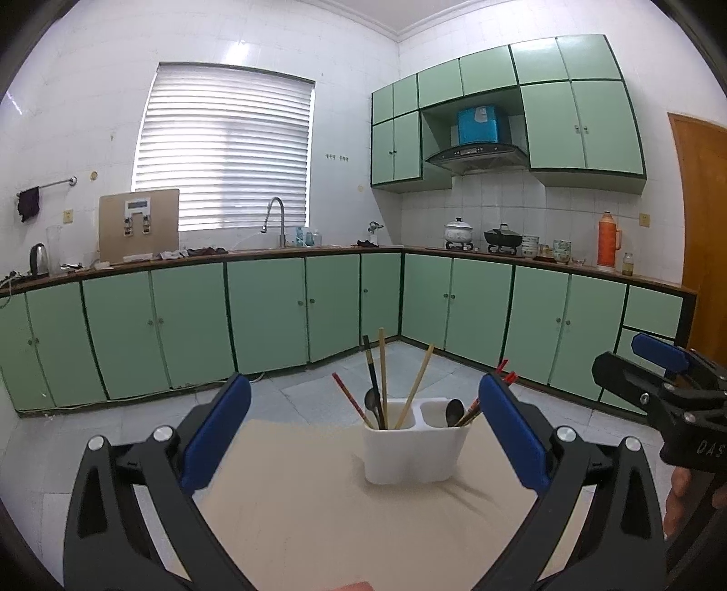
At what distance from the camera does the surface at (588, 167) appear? approx. 1.09 m
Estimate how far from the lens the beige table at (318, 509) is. approx. 0.31 m
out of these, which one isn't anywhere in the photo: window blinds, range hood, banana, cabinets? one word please banana
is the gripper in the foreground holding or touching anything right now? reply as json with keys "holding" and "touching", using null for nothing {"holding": null, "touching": null}
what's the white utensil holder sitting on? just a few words on the beige table
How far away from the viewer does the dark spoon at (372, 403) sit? approx. 0.38 m
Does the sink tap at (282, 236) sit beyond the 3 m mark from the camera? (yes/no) no
